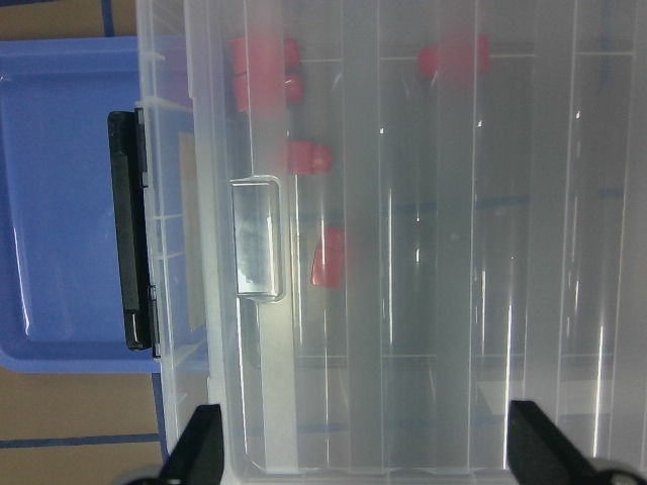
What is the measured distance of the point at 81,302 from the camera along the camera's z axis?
19.85 inches

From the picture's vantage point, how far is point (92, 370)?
494 mm

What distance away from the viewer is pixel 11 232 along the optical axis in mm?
494

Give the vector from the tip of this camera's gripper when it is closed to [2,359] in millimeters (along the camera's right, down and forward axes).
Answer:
(-352, 63, 330)

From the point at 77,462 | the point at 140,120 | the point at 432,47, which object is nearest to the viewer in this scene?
the point at 432,47

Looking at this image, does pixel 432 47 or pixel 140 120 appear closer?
pixel 432 47

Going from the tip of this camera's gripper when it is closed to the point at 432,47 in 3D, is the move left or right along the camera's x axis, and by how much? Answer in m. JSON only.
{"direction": "right", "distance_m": 0.042}

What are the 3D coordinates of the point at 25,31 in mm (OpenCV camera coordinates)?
(-300, -213, 465)

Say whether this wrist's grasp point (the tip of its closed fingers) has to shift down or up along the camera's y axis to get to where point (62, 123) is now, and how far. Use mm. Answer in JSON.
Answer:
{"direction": "up", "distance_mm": 181}

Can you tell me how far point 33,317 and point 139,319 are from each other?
0.24 metres

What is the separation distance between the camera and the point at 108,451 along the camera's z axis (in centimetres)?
53.2

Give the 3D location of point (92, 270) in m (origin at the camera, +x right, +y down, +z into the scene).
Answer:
(-0.248, 0.028, 0.498)

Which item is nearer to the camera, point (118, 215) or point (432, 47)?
point (432, 47)

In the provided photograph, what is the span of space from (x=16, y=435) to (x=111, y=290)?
8.40 inches

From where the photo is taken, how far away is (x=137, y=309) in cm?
34.5

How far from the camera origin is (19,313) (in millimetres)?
506

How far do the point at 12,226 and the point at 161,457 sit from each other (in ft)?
0.98

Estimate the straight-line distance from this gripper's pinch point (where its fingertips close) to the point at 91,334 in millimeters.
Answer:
442

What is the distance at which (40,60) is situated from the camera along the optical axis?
457 mm

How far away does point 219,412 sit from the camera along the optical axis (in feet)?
0.47

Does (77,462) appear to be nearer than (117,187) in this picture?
No

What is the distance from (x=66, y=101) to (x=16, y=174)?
0.09 meters

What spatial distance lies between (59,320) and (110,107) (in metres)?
0.24

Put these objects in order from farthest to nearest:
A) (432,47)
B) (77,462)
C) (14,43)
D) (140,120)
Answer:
(77,462) → (14,43) → (140,120) → (432,47)

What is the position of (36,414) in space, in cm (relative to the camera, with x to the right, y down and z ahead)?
(-32.7, 19.3, 52.7)

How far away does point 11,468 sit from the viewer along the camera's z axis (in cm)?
54.0

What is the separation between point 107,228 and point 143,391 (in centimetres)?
18.3
